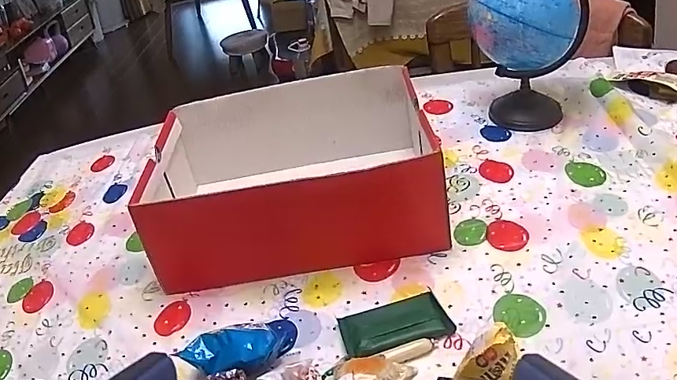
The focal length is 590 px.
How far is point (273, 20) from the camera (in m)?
3.378
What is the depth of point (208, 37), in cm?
374.4
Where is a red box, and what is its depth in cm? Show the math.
Location: (231, 215)
Opposite edges: (129, 206), (441, 153)
Size in the image = sqrt((441 - 129)**2 + (206 - 153)**2) = 316 px
Real size ~ 26.7 cm
Depth = focal length * real size / size in the image = 590 * 26.7 / 316 = 49.9 cm
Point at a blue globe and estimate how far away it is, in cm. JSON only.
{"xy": [523, 5], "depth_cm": 59.0}
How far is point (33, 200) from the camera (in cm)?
75.3
